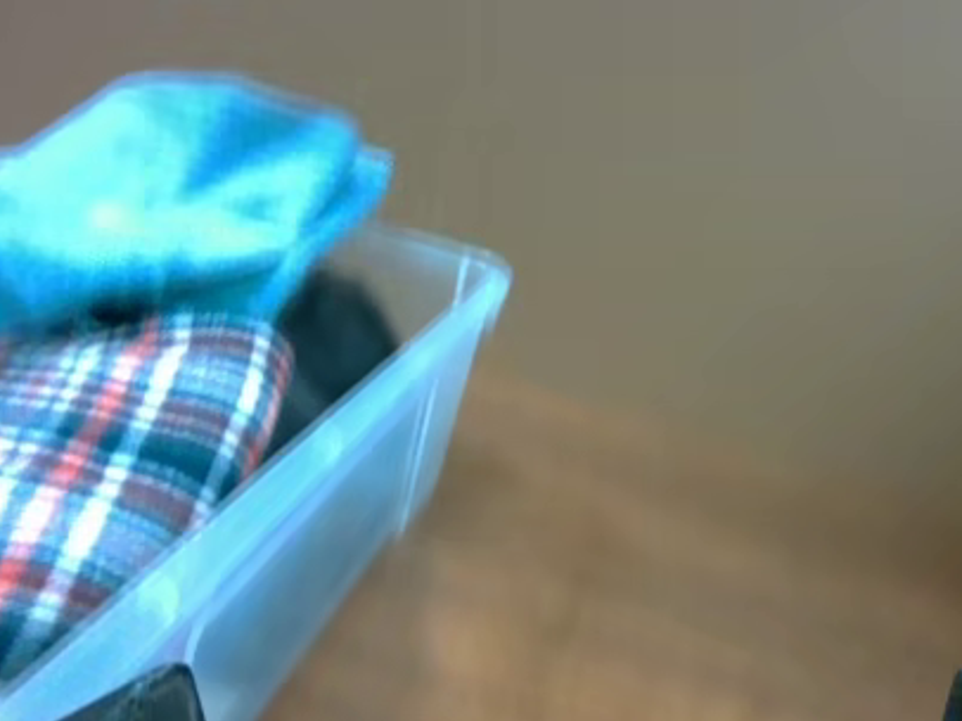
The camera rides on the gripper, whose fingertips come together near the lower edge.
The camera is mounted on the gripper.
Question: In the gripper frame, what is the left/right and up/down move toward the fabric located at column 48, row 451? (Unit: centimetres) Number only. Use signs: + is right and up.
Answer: -15.7, -2.7

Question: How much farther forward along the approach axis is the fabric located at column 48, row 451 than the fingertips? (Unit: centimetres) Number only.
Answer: 12.2

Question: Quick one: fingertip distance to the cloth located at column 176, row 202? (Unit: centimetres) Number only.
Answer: 38.6

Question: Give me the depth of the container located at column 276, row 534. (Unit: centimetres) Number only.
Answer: 20.8

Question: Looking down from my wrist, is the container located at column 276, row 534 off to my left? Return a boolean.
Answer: true

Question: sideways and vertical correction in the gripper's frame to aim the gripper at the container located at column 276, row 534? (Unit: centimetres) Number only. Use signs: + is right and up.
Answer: -8.7, -4.3

